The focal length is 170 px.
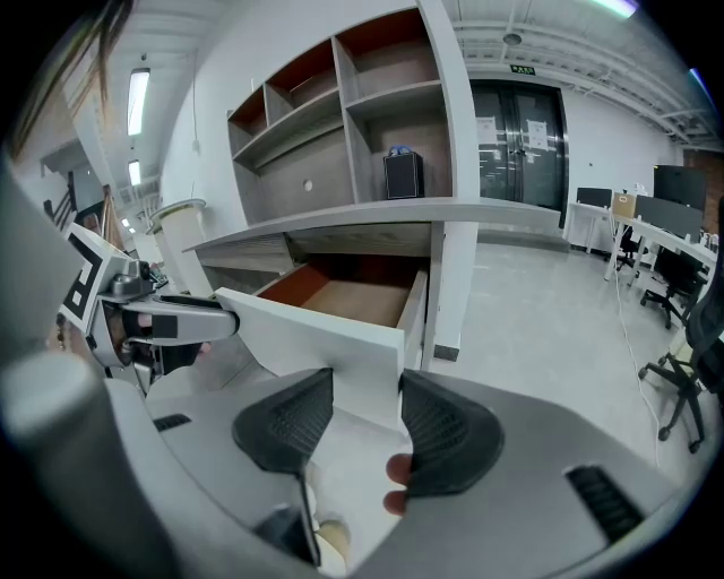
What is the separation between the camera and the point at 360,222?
0.127 meters

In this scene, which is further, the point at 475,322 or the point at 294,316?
the point at 475,322

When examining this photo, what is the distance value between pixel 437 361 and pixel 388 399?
787 millimetres

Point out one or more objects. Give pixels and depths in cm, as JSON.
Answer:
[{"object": "dark box", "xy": [401, 175], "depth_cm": 39.1}]

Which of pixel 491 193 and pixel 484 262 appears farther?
pixel 491 193

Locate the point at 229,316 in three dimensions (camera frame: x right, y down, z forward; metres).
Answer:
(-0.127, 0.026, 0.133)

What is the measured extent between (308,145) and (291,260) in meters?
0.592

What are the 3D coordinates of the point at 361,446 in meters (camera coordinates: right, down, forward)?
(-0.018, 0.571, 0.488)

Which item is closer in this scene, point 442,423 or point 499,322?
point 442,423

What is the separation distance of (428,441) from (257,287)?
0.906 m

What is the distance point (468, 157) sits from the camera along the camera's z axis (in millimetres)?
367

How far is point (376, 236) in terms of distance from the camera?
18.5 cm

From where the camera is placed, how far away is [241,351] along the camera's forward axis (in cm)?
80.9

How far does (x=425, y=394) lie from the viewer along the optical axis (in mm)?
80

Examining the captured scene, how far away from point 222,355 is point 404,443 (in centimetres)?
94.0

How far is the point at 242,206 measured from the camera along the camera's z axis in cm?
65.0

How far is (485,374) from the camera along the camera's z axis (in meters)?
0.643

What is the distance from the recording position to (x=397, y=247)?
0.614 ft
